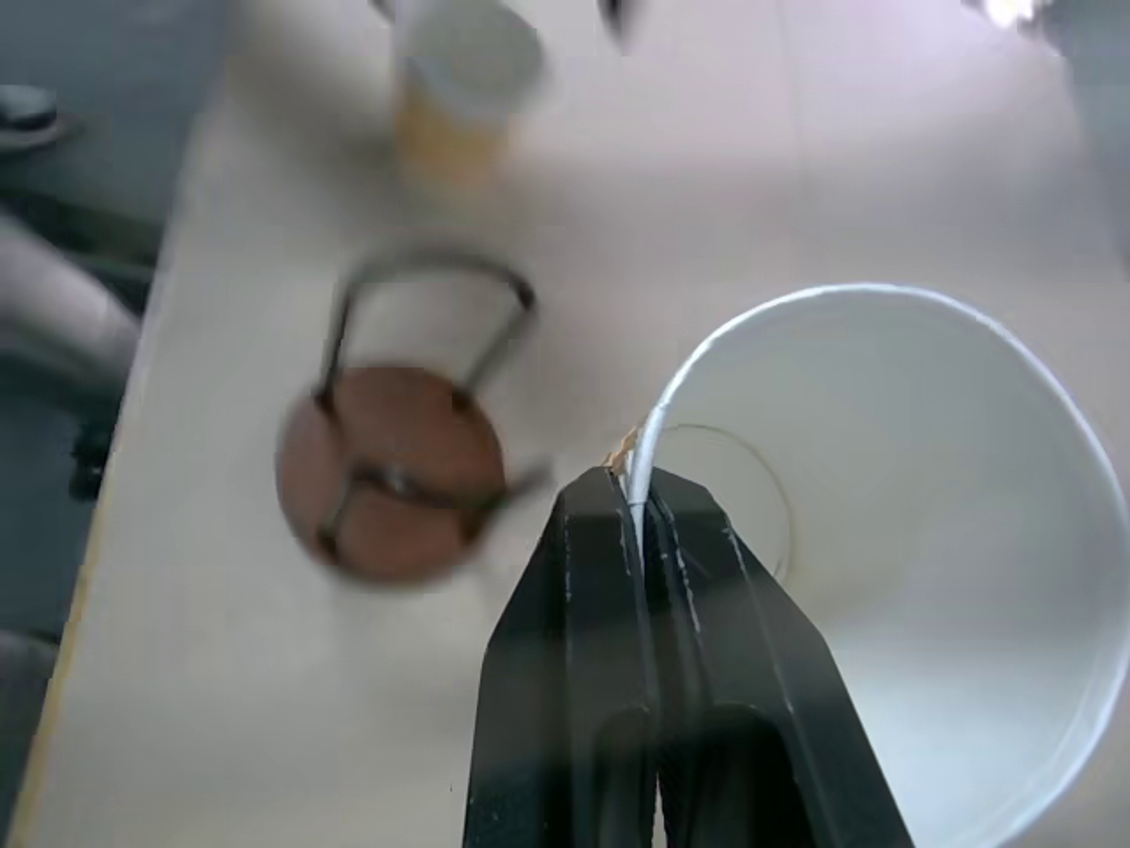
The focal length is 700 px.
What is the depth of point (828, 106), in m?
0.555
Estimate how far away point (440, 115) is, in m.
0.325
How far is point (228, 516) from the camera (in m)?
0.295
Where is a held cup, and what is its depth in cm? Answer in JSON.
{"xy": [881, 564], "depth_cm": 13.5}
